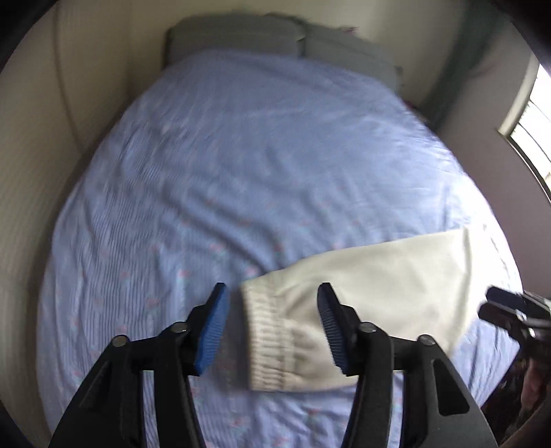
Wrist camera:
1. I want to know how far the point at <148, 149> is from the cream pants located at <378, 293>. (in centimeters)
About 60.4 centimeters
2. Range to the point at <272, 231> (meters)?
About 0.356 meters
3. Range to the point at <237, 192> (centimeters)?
About 39.1 centimeters
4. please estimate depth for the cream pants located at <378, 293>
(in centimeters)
About 31.4 centimeters
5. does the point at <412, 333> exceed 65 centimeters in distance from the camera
Nope
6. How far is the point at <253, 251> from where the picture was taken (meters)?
About 0.331 meters
